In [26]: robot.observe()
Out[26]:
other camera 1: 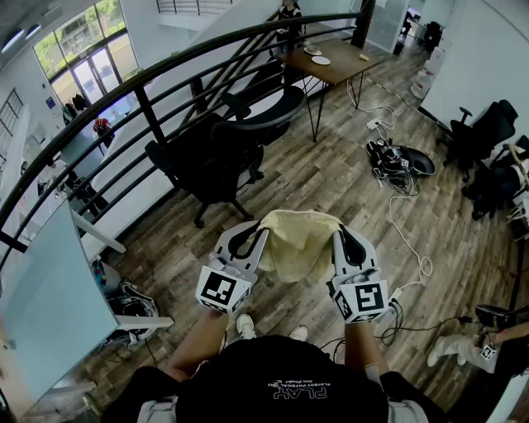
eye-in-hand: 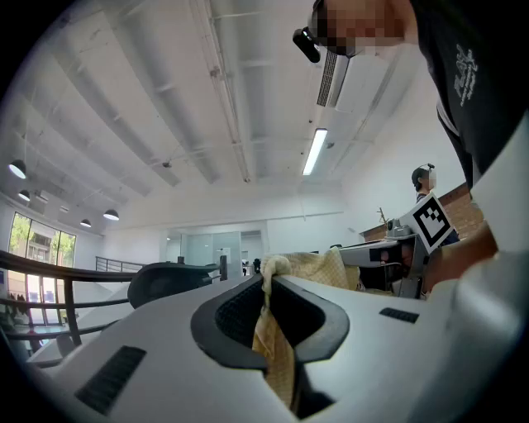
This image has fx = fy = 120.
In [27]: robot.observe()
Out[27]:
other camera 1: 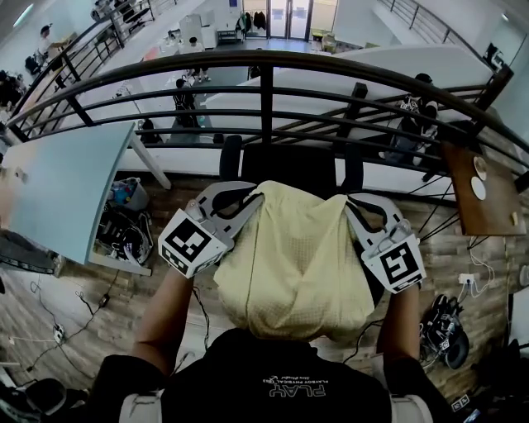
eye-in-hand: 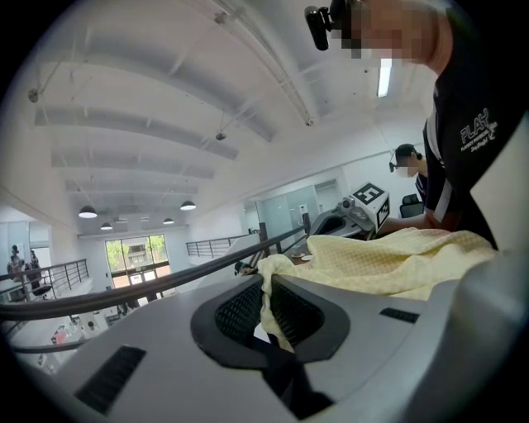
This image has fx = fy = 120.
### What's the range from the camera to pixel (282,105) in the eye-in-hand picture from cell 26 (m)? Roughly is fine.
1.9 m.

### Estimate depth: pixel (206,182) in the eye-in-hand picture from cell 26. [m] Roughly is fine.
3.8 m.

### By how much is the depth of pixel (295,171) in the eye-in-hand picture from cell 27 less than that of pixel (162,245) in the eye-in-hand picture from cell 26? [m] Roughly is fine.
0.6 m.

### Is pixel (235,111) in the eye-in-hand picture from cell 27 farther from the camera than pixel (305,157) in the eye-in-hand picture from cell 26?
No.

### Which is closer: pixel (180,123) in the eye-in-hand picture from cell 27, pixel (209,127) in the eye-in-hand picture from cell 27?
Pixel (180,123) in the eye-in-hand picture from cell 27.

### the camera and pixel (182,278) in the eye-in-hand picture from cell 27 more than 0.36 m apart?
Yes.

